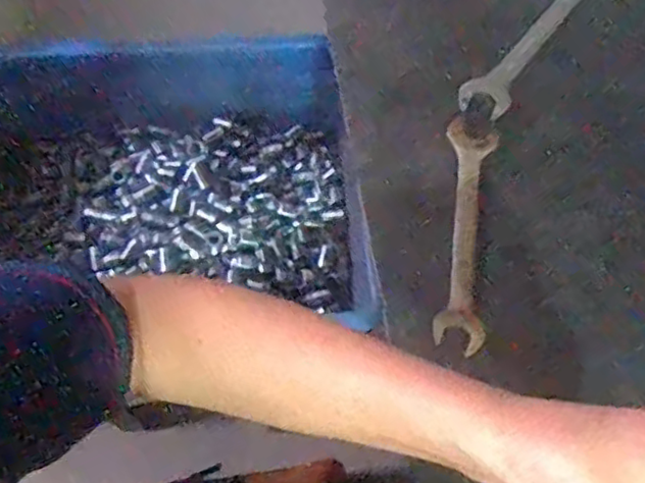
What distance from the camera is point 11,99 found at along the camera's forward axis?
2.097 feet

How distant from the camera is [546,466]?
0.823 feet

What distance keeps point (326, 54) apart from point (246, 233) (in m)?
0.213

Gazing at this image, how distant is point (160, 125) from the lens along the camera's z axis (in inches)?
28.17

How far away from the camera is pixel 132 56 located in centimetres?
64.2

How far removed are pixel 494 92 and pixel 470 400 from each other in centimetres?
30.1

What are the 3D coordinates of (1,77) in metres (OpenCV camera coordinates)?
(-0.299, -0.153, 0.618)

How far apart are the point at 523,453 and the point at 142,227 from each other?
1.482 feet

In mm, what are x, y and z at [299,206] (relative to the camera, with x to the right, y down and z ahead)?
(-23, -36, 688)

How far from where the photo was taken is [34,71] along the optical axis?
0.618 meters

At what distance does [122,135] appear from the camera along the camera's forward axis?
0.714m

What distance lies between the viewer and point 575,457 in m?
0.248

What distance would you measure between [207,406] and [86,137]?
1.464 ft

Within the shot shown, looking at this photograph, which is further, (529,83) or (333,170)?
(333,170)

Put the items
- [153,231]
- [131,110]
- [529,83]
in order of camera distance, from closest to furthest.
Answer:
[529,83]
[153,231]
[131,110]

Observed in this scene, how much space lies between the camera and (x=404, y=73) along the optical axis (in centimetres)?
74.1

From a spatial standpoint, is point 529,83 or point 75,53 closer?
point 529,83

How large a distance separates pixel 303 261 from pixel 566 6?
0.315 metres

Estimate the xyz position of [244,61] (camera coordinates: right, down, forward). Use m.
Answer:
(-0.079, -0.182, 0.682)

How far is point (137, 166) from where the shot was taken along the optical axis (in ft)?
2.272

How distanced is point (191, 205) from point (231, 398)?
333mm

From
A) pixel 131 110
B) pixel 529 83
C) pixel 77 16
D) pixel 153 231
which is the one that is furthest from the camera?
pixel 77 16

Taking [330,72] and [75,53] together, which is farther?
[330,72]
